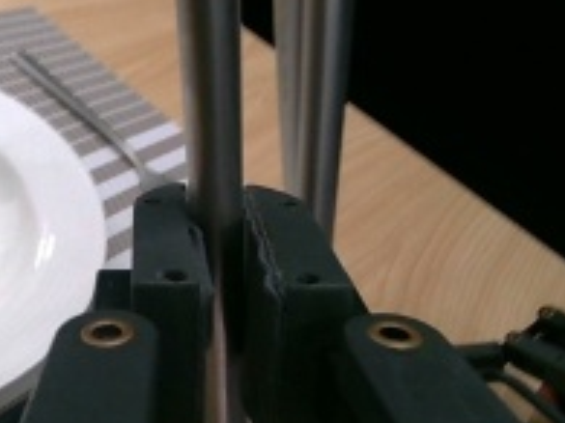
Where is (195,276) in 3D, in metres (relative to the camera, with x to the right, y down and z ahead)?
(-0.011, 0.008, 0.080)

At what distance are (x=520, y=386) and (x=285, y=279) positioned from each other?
10.18 inches

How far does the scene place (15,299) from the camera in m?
0.242

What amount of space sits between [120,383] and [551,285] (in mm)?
465

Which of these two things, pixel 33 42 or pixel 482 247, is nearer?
pixel 33 42

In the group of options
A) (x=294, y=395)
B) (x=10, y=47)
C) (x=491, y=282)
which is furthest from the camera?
(x=491, y=282)

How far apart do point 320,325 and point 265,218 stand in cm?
2.2

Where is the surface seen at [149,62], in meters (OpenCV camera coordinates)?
(-0.100, -0.112, 0.468)

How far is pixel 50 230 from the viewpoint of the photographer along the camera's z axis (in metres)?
0.270

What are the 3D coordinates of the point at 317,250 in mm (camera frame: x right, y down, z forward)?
(5, 6, 90)

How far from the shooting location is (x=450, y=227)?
479mm

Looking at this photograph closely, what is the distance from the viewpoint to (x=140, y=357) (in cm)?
6.7

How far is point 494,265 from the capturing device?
0.465 metres

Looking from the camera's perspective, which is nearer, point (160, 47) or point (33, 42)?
point (33, 42)

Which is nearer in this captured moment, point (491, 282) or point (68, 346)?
point (68, 346)

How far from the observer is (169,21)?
1.730ft

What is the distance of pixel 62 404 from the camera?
0.059m

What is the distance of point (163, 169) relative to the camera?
382 mm

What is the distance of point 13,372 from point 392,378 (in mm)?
178

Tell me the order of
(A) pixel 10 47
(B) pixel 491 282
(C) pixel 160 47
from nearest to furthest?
(A) pixel 10 47 → (B) pixel 491 282 → (C) pixel 160 47

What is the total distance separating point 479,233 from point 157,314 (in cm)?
44.1

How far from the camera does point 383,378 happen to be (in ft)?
0.226
